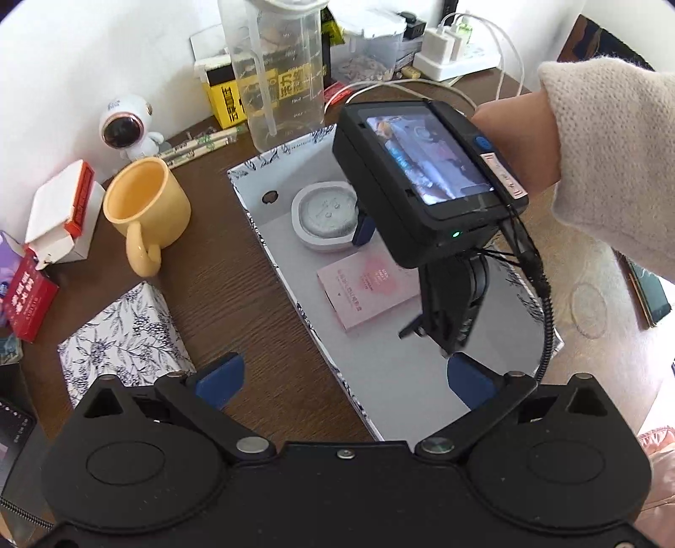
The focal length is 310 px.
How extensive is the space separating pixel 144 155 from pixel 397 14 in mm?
455

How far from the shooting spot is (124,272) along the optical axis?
0.30 metres

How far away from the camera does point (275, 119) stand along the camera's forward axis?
31.9 cm

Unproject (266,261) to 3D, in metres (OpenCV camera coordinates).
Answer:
(-0.079, -0.016, 0.307)

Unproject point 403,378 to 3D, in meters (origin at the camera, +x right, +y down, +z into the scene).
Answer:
(0.049, 0.086, 0.260)

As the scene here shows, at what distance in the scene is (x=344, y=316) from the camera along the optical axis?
0.27 meters

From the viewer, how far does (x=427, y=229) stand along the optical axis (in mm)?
106

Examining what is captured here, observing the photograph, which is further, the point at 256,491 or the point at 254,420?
the point at 254,420

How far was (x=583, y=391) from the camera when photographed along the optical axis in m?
0.07

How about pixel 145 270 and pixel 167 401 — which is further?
pixel 145 270

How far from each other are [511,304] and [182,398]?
0.22m

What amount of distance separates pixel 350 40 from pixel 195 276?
1.184 feet

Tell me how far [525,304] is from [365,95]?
37.7 centimetres

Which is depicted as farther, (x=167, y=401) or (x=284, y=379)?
(x=284, y=379)

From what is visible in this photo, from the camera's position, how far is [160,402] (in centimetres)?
7.9

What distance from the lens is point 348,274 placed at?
28.5cm

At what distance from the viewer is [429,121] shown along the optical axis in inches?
5.32
